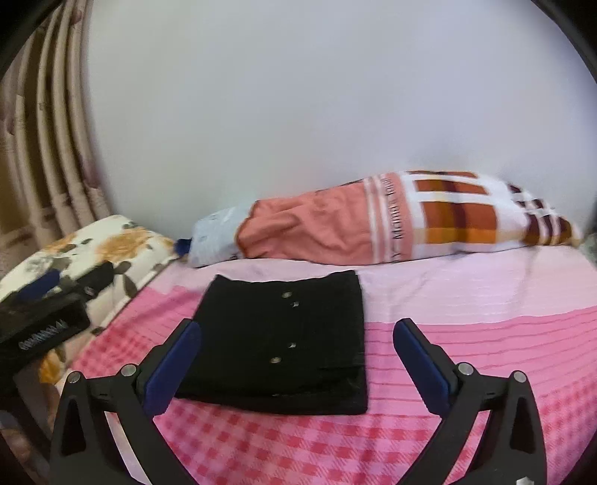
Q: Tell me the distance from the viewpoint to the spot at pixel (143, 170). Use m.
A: 0.632 metres, roughly.
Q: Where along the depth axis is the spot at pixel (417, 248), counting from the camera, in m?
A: 0.377 metres.
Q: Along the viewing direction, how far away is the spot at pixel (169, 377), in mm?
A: 74 millimetres or so.
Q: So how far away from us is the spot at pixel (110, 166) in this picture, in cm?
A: I'd say 65.1 centimetres.
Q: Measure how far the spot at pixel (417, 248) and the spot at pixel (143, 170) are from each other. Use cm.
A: Somewhere around 84.6 centimetres.
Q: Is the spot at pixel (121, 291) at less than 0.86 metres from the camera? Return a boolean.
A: true
